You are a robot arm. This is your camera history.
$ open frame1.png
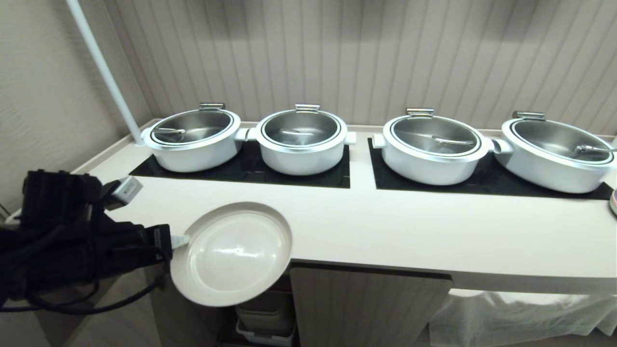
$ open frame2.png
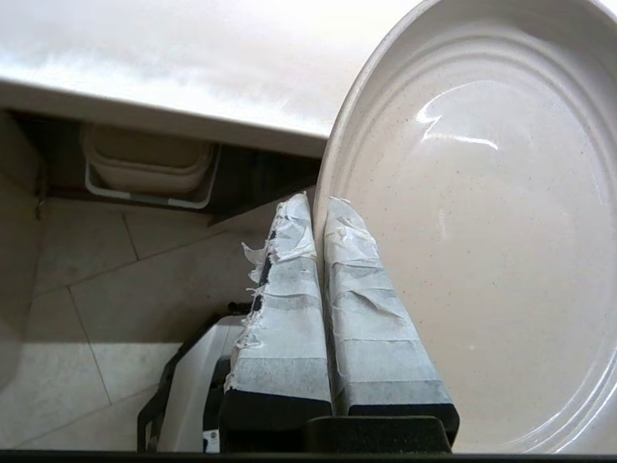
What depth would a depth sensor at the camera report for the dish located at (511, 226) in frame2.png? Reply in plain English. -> Maybe 6.8 inches.
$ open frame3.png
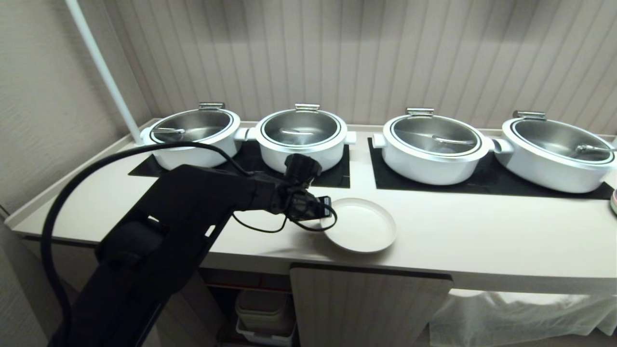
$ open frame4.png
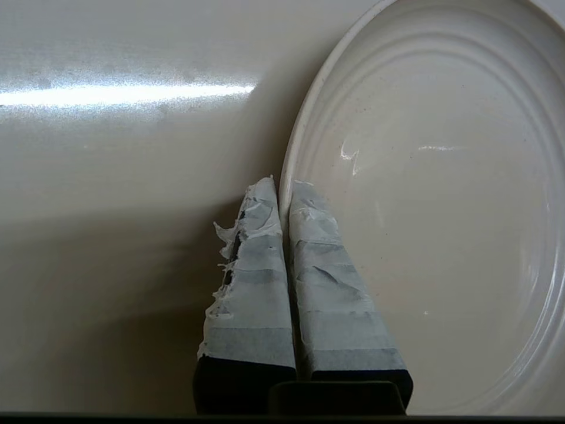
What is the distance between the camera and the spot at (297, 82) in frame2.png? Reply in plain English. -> It's 11.5 inches away.
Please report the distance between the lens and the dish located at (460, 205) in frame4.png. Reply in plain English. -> 7.1 inches or so.
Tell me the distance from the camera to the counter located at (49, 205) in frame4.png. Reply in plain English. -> It's 4.3 inches away.
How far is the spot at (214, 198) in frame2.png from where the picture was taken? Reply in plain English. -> Close to 40.0 inches.
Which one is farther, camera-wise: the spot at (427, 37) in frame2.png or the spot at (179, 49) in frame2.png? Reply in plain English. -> That's the spot at (179, 49) in frame2.png.
